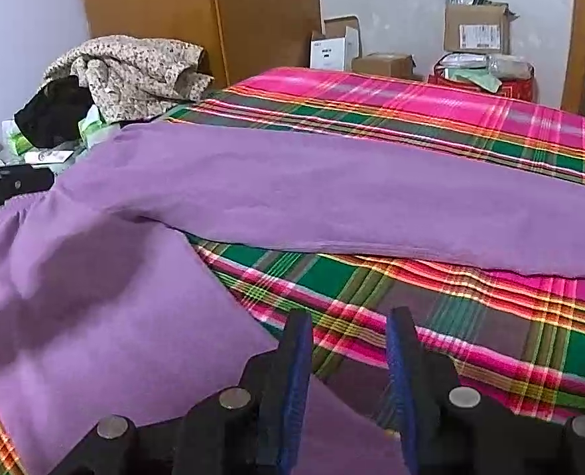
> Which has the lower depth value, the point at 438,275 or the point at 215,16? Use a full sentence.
Between the point at 215,16 and the point at 438,275, the nearer to the camera turns out to be the point at 438,275.
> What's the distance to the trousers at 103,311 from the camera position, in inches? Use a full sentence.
The camera is separated from the trousers at 103,311 by 12 in.
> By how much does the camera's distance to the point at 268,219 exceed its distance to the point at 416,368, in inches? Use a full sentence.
Behind the point at 416,368, at a greater camera distance, sits the point at 268,219, by 11 in.
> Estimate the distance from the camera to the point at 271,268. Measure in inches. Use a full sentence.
The range from the camera to the point at 271,268 is 13 in.
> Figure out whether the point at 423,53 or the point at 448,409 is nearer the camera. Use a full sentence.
Comparing how far the point at 448,409 and the point at 423,53 are from the camera, the nearer is the point at 448,409.
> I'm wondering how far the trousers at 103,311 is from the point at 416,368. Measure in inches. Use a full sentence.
A straight line from the point at 416,368 to the trousers at 103,311 would be 11 in long.
